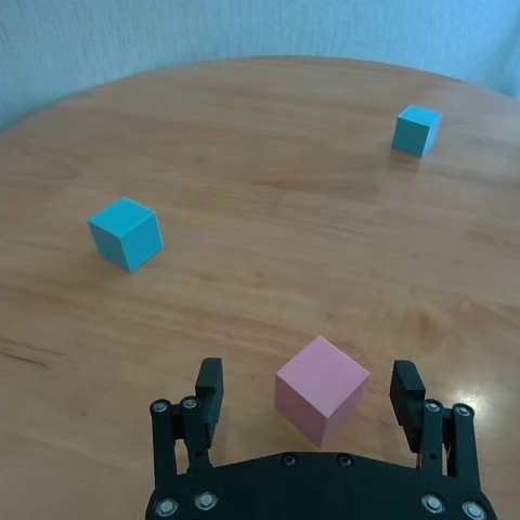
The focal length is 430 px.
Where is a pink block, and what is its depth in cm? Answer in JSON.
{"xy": [321, 384], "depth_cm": 18.2}
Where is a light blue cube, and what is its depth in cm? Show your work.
Position in the image: (126, 230)
Opposite edges: (108, 205), (145, 260)
Apparent size = √((145 − 108)² + (260 − 205)²) = 66 px
Actual size ≈ 4.2 cm
Distance from the camera = focal length × actual size / apparent size = 430 × 4.2 / 66 = 27.4 cm
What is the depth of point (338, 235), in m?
0.30
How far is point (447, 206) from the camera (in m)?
0.33
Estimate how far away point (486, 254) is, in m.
0.29
